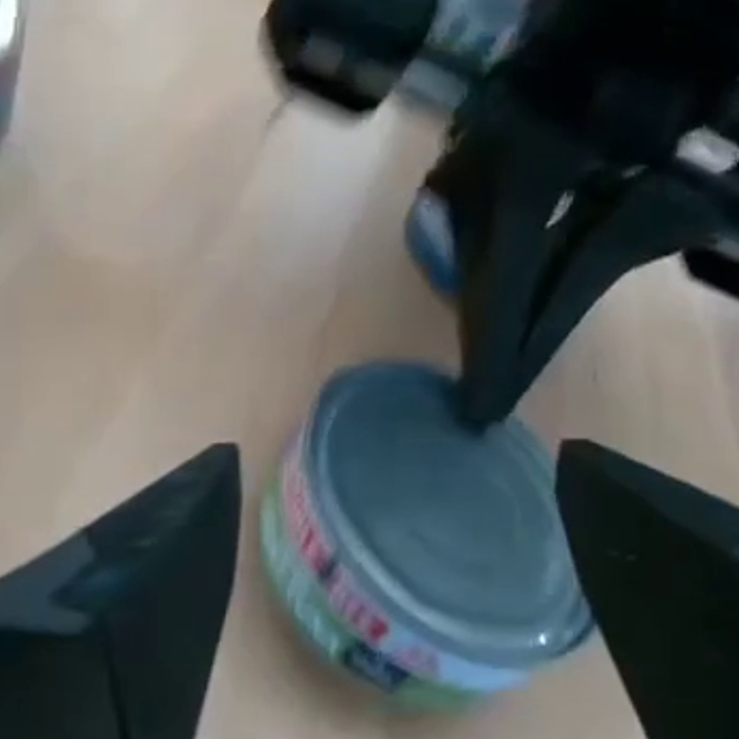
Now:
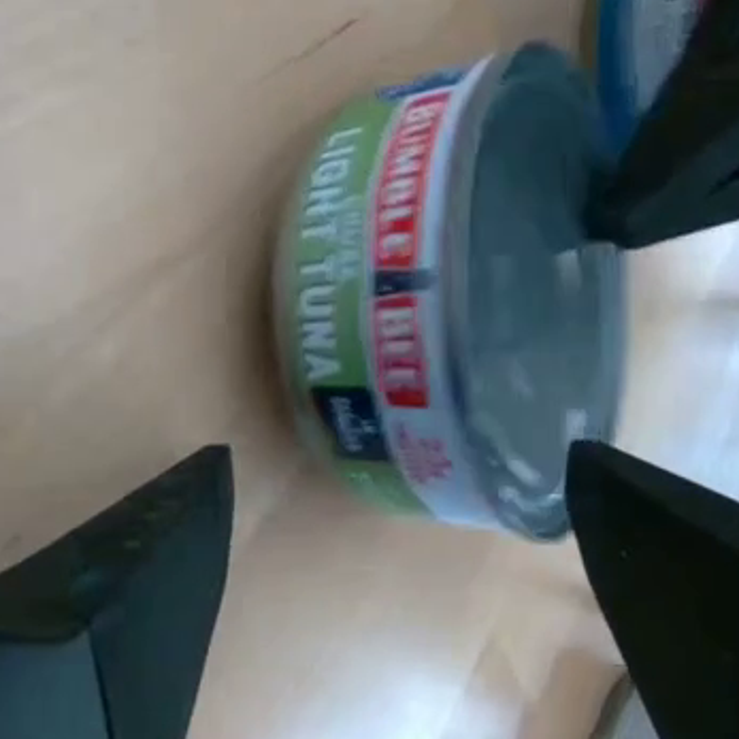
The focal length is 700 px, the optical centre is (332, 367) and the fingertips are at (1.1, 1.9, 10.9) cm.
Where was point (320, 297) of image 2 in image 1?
[303, 604]
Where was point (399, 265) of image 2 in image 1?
[322, 558]
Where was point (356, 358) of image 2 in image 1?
[339, 625]
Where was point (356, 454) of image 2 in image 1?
[394, 681]
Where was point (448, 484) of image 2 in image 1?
[449, 667]
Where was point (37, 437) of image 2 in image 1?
out of view
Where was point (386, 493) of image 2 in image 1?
[433, 695]
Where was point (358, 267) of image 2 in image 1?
[307, 575]
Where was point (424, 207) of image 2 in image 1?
[308, 513]
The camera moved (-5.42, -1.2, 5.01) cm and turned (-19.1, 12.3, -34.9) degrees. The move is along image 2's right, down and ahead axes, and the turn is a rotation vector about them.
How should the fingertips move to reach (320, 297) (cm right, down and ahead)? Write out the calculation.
In image 1: (303, 604)
Lens distortion: small
Without the rotation = (303, 604) rotated by (19.1, -12.3, 34.9) degrees = (98, 277)
Parallax in x = 98 - 320 = -222 px
Pixels from centre = 98 - 332 = -234 px
Depth = (focal length * move right - pixels from centre * move ahead) / parallax = (700 * (-5.42) - (-234) * 5.01) / (-222) = (-3794 - (-1172.34)) / (-222) = -2621.66 / (-222) = 11.8 cm
Right of the camera = (x - centre x) * depth / focal length = (320 - 332) * 11.8 / 700 = -0.2 cm
Down from the camera = (y - centre y) * depth / focal length = (297 - 367) * 11.8 / 700 = -1.2 cm
Offset = (right, down, depth) - fingertips = (-0.2, -1.2, 11.8) - (1.1, 1.9, 10.9) = (-1.3, -3.1, 0.9) cm
Is that point where the fingertips would close? no
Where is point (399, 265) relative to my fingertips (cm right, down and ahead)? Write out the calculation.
In image 1: (322, 558)
Lens distortion: small
Without the rotation = (322, 558) rotated by (19.1, -12.3, 34.9) degrees = (139, 250)
Parallax in x = 139 - 399 = -260 px
Pixels from centre = 139 - 332 = -193 px
Depth = (focal length * move right - pixels from centre * move ahead) / parallax = (700 * (-5.42) - (-193) * 5.01) / (-260) = (-3794 - (-966.93)) / (-260) = -2827.07 / (-260) = 10.9 cm
Right of the camera = (x - centre x) * depth / focal length = (399 - 332) * 10.9 / 700 = 1.0 cm
Down from the camera = (y - centre y) * depth / focal length = (265 - 367) * 10.9 / 700 = -1.6 cm
Offset = (right, down, depth) - fingertips = (1.0, -1.6, 10.9) - (1.1, 1.9, 10.9) = (-0.1, -3.5, 0.0) cm
Is that point where the fingertips would close? no
